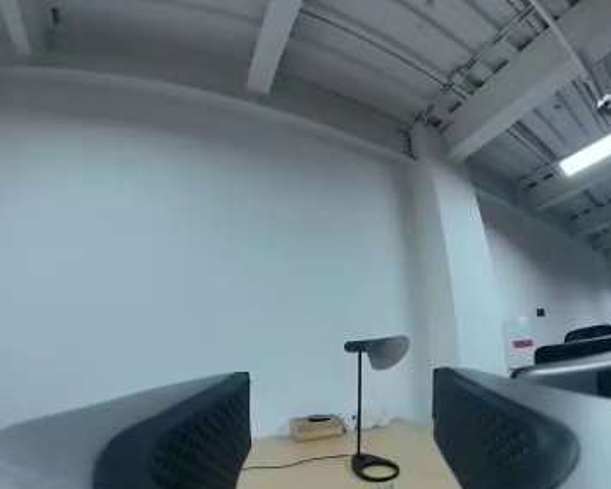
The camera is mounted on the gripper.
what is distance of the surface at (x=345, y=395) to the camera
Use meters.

1.223

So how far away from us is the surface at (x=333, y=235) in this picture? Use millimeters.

1487

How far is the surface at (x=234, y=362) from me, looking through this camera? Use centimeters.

112.3

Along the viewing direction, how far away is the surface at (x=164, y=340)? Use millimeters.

1059

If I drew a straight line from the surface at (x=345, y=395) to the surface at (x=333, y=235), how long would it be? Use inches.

34.3

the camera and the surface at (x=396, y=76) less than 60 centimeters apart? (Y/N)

N

